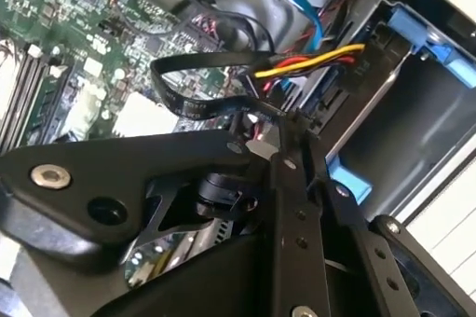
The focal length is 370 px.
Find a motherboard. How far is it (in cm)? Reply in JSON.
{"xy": [71, 81], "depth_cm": 31.6}
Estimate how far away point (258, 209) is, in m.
0.101
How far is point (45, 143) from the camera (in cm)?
33.9
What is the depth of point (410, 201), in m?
0.178
